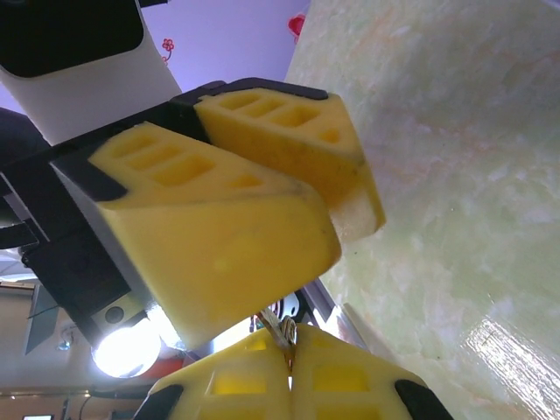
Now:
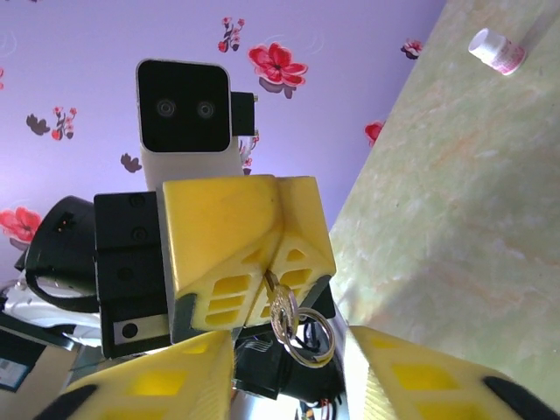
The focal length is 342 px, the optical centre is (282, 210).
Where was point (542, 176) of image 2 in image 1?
[447, 46]
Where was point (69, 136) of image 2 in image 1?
out of view
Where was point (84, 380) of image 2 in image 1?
on the gripper
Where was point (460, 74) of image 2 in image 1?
out of view
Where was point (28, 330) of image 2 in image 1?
moved
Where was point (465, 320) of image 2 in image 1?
[383, 199]
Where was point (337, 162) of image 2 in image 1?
[263, 64]
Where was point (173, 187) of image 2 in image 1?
moved
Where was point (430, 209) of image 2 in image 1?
[352, 99]
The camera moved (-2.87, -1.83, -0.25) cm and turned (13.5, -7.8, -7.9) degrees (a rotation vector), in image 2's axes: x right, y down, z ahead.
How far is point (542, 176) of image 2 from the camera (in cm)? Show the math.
Match in image 1: (447, 46)
Lens distortion: small
Without the rotation = (447, 46) rotated by (-13.5, 7.8, 7.9) degrees = (510, 154)
Disparity in x = 510 - 542 = -32 px
Pixels from centre = 510 - 282 = 228 px
Depth = (focal length * move right - pixels from centre * move ahead) / disparity = (342 * (-2.87) - 228 * (-0.25)) / (-32) = (-981.54 - (-57)) / (-32) = -924.54 / (-32) = 28.9 cm
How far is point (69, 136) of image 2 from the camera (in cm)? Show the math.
Match in image 1: out of view, so can't triangulate
Depth by eye ≈ 64.2 cm
